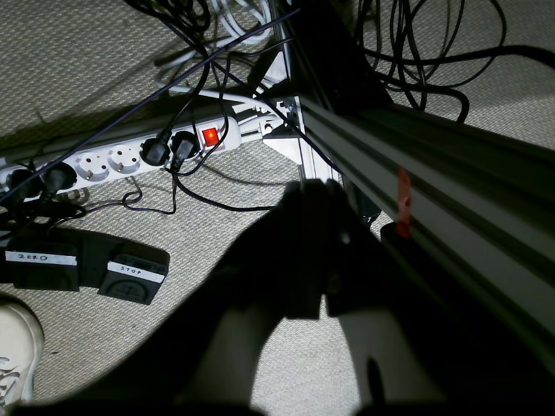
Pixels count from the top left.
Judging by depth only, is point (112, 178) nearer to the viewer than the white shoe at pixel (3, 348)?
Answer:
Yes.
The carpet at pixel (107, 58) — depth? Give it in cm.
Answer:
49.2 cm.
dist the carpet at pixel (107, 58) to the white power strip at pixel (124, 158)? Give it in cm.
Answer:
15.3 cm.
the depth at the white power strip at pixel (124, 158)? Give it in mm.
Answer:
480 mm.
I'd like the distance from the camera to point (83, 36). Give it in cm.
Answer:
47.8 cm.
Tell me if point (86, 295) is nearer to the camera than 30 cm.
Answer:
No.
